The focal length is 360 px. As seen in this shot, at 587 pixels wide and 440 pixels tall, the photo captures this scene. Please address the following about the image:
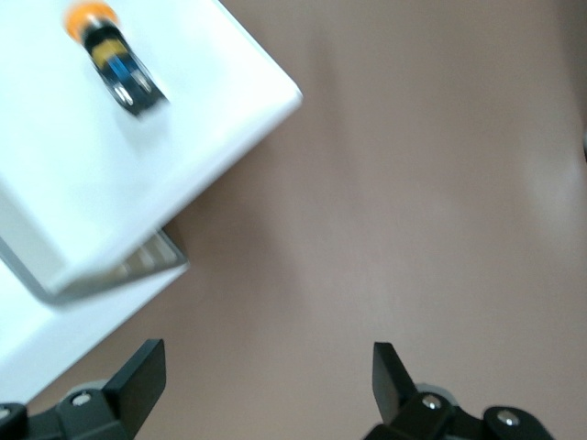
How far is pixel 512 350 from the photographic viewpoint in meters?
0.48

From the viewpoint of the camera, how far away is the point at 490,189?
1.590 ft

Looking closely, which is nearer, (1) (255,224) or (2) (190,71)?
(2) (190,71)

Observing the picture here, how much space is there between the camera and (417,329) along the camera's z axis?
485 millimetres

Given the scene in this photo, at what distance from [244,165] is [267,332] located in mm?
234

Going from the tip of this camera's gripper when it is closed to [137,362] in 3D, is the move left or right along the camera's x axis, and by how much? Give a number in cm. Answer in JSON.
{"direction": "left", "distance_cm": 4.7}

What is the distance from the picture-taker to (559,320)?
0.48m

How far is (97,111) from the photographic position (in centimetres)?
29.6

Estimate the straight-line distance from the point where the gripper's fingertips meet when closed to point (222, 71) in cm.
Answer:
22.9

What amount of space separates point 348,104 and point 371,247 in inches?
7.85

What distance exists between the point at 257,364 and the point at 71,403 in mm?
415

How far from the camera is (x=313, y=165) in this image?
0.49m

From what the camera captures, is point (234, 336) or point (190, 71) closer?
point (190, 71)

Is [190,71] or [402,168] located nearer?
[190,71]

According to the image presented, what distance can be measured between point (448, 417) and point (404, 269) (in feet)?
1.32

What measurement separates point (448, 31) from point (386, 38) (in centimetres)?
8.6

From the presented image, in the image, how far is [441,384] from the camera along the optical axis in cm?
48.3

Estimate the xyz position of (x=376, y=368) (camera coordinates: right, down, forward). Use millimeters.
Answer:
(32, 59, 141)

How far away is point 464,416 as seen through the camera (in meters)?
0.10

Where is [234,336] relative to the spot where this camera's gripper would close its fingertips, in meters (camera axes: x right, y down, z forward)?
(-0.075, 0.101, 0.329)

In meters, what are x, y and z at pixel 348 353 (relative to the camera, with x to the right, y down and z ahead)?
(0.072, 0.182, 0.488)

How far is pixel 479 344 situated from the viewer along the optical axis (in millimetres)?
482

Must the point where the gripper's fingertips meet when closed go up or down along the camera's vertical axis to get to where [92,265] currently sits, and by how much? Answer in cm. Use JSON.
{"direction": "up", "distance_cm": 2.3}

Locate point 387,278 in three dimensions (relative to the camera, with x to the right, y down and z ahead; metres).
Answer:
(0.126, 0.078, 0.488)

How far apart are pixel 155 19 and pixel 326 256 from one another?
0.33m
